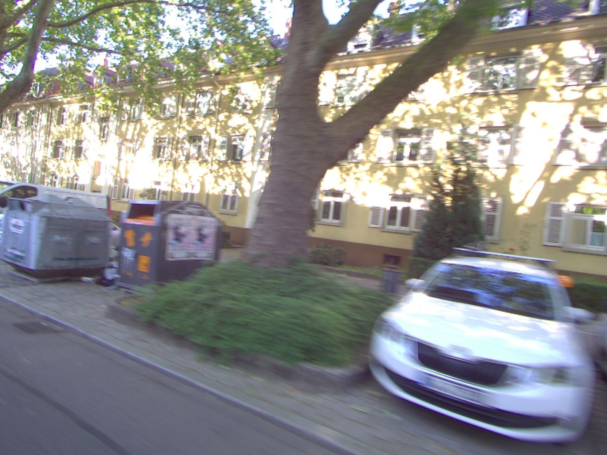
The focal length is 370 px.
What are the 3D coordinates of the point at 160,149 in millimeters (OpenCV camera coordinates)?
(-10190, -5374, 26572)

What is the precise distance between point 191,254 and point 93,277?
7.97 feet

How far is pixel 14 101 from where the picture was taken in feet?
41.6

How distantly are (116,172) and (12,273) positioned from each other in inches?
903

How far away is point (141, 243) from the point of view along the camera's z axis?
22.4ft

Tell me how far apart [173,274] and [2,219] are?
5.27 m

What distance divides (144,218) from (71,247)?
150cm

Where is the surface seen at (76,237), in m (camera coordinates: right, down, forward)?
(-4.50, 0.18, 7.28)

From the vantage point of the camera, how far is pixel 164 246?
666 centimetres

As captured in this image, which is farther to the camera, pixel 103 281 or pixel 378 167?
pixel 378 167

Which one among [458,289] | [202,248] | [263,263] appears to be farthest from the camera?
[202,248]

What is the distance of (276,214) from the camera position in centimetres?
605

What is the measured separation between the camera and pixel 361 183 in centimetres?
1822

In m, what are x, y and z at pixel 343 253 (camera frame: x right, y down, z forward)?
(1.81, 1.12, 17.00)

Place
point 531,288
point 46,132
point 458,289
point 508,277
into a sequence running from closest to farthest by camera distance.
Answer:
point 508,277
point 531,288
point 458,289
point 46,132

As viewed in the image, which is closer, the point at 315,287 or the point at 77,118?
the point at 315,287

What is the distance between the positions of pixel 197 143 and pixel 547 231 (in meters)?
19.7

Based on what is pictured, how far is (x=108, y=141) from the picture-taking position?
28.7 m

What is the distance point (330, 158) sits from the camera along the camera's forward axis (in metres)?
6.40

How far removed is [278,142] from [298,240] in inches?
63.1

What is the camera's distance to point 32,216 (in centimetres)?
672

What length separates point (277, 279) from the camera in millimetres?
5751

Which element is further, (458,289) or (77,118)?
(77,118)
